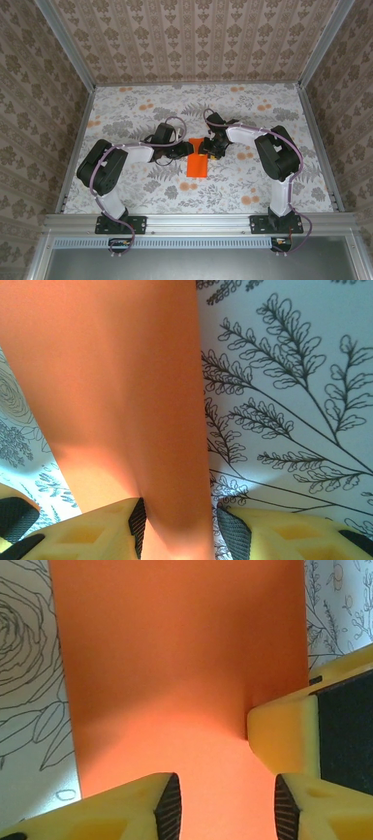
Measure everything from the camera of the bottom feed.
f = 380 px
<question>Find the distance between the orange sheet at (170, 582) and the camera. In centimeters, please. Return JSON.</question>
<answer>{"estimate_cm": 11.6}</answer>
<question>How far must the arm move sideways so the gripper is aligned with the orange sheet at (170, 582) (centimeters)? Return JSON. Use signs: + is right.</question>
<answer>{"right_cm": -1.8}</answer>
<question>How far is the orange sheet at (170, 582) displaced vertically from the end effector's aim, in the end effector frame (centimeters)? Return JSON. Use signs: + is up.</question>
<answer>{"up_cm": 4.0}</answer>
